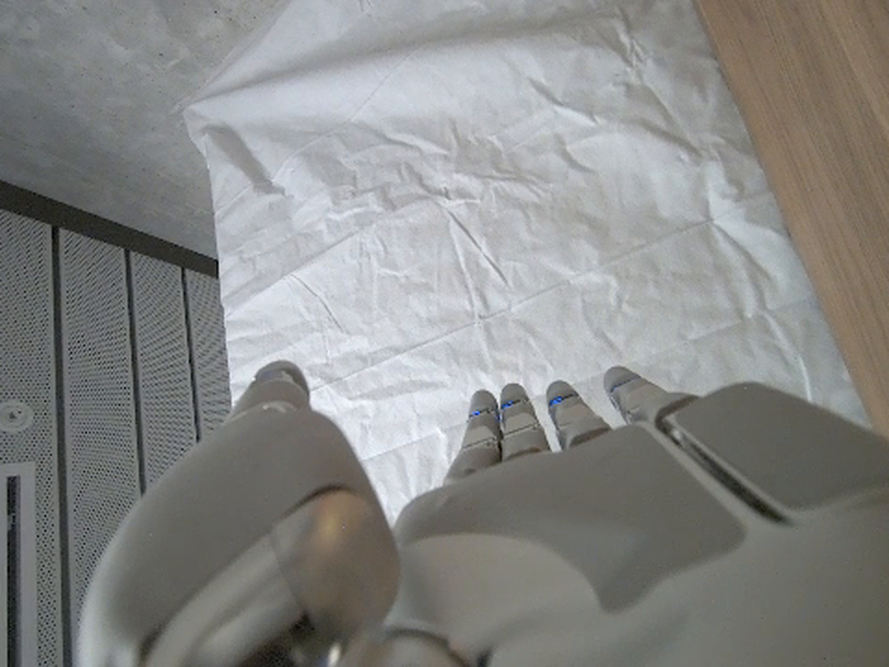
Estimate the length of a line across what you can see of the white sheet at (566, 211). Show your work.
Real size ≈ 83.9 cm
Edge pixels: (221, 281), (762, 173)
Size in the image = √((762 - 221)² + (281 - 173)²) = 552 px
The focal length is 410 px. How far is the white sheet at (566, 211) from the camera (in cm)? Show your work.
Distance = focal length · real size / size in the image = 410 · 83.9 / 552 = 62.3 cm
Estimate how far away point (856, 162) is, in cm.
32.5
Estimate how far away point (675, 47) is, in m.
0.51
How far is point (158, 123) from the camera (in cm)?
106.9
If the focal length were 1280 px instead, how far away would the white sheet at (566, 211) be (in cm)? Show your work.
Distance = focal length · real size / size in the image = 1280 · 83.9 / 552 = 194.6 cm
